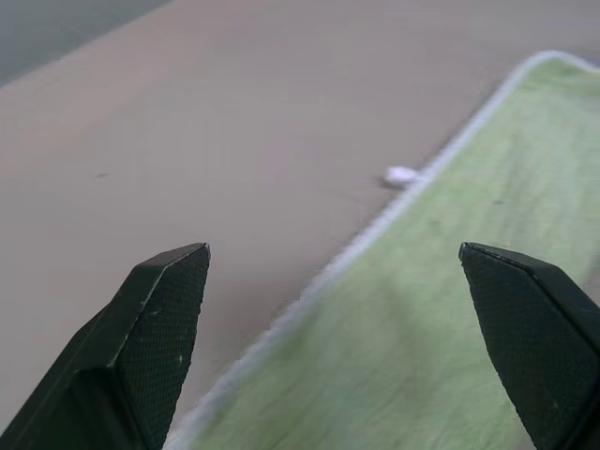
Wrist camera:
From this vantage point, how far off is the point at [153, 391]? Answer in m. 0.067 meters
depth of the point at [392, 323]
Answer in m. 0.169 meters
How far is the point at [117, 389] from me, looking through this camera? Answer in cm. 5.8 centimeters
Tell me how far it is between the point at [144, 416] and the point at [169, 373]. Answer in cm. 1.0 centimeters
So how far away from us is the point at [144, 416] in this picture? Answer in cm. 6.4 centimeters
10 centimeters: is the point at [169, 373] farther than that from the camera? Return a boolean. False
